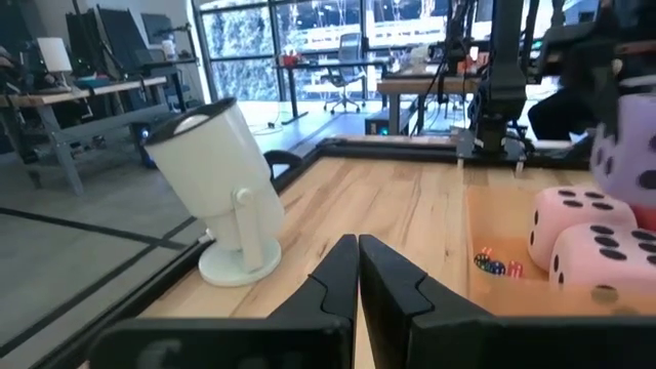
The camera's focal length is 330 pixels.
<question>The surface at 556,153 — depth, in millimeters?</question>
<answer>approximately 633 millimeters</answer>
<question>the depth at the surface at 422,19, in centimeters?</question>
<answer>approximately 396.9 centimeters</answer>
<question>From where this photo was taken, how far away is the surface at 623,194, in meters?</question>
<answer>approximately 0.265 meters</answer>
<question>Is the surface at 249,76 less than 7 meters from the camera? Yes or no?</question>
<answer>yes</answer>
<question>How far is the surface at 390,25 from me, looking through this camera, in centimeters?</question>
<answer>approximately 410.4 centimeters</answer>
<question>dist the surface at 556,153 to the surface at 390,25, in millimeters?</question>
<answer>approximately 3996 millimeters</answer>
